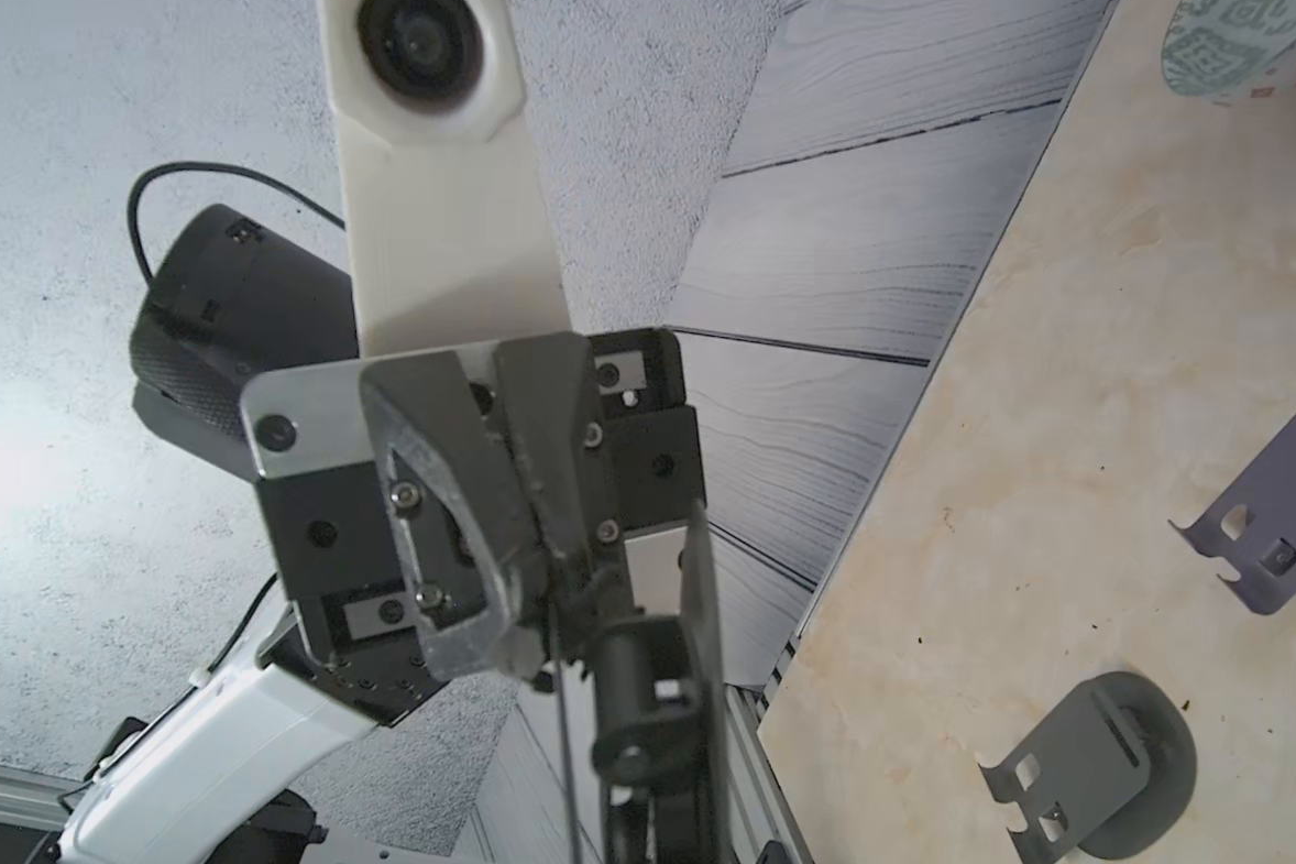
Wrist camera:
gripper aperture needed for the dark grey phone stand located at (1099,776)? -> Something like 8.7cm.
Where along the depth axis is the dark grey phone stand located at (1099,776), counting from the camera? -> The depth is 35.1cm.
